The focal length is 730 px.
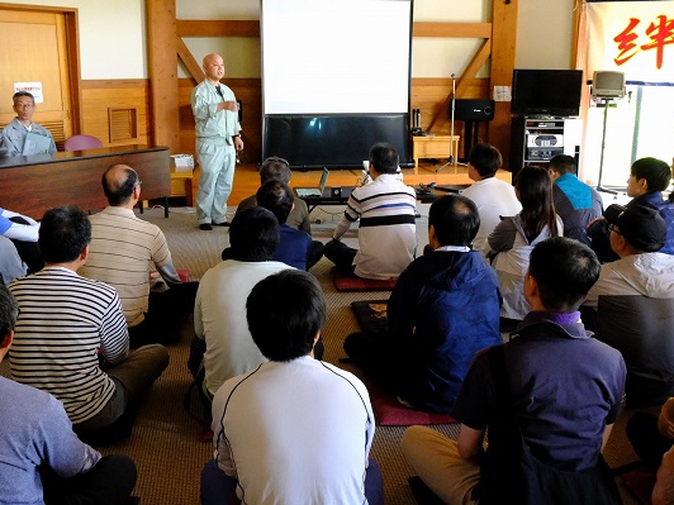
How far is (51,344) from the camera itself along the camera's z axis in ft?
8.22

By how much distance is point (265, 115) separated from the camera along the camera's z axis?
7870mm

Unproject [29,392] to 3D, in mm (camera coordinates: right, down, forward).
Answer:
(-746, 342, 1776)

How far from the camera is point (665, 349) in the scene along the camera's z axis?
10.0 ft

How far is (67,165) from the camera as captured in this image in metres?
5.46

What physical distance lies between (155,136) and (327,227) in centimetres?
247

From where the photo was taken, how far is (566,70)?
8260mm

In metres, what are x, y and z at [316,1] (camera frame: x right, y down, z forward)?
(-0.22, -2.65, 7.73)

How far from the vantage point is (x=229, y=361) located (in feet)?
8.81

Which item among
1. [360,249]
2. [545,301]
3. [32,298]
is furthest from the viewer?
[360,249]

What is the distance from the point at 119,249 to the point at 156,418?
803mm

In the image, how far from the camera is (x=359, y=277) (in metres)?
4.85

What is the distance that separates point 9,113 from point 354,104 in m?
3.49

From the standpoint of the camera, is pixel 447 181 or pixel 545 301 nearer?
pixel 545 301

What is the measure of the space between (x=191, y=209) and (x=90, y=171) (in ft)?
5.70

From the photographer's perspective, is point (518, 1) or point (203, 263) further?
point (518, 1)

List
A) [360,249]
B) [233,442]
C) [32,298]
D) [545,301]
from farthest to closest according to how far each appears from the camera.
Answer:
[360,249] > [32,298] > [545,301] > [233,442]

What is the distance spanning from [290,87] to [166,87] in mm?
1315

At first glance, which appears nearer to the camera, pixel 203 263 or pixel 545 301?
pixel 545 301

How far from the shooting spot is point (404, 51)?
8029 millimetres

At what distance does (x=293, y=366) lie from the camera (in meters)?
1.74

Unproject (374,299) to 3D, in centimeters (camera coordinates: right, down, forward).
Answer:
(23, 29, 457)

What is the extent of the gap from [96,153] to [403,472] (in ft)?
13.5
